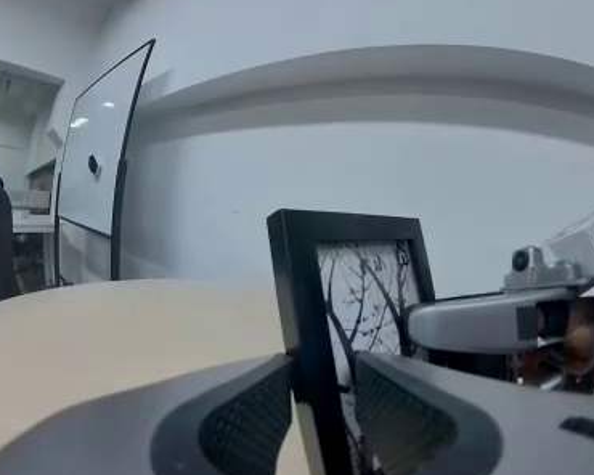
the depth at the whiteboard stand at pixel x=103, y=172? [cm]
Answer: 99.2 cm.
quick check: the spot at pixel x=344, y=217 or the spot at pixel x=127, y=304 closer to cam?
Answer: The spot at pixel x=344, y=217.
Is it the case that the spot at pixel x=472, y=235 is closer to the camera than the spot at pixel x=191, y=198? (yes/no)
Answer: Yes.
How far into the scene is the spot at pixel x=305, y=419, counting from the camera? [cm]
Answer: 10.3 cm.
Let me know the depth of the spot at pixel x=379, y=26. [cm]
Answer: 52.8 cm.
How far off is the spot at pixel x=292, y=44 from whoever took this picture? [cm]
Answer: 65.9 cm.
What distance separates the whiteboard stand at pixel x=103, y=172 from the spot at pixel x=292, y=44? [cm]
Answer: 102.0 cm.
